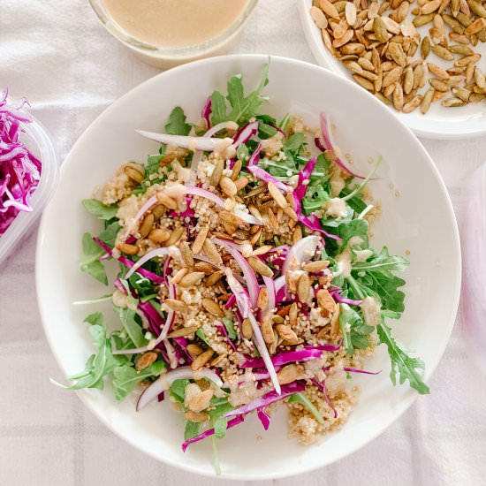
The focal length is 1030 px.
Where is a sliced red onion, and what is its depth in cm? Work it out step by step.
Position in the image: (179, 193)
Edges: (126, 224), (261, 221)
Span in pixels = sqrt((261 - 126)^2 + (224 - 221)^2) = 135 px
Real span: about 6.8 cm
Distance from the camera = focal length * real span / span in pixels = 1030 * 6.8 / 135 = 51.9 cm
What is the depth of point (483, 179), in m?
0.575
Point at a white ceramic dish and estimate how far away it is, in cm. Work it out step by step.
Position in the image: (393, 228)
Edges: (40, 288), (453, 224)
Span in pixels = sqrt((453 - 40)^2 + (288 - 224)^2) = 418 px
Real span: about 22.0 cm
Distance from the camera = focal length * real span / span in pixels = 1030 * 22.0 / 418 = 54.2 cm
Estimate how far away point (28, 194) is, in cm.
53.0
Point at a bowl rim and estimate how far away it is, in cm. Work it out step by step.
Position in the image: (456, 266)
Edges: (173, 68), (353, 450)
Span in pixels = sqrt((353 - 173)^2 + (450 - 68)^2) = 422 px
Real span: about 22.1 cm
Distance from the camera = focal length * real span / span in pixels = 1030 * 22.1 / 422 = 53.9 cm
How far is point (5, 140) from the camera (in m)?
0.521
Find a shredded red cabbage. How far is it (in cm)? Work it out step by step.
Position in the image: (286, 357)
Edges: (241, 365), (327, 350)
Span in pixels = sqrt((327 - 241)^2 + (365 - 350)^2) = 87 px
Real span: about 4.4 cm
Distance from the camera = focal length * real span / span in pixels = 1030 * 4.4 / 87 = 52.1 cm
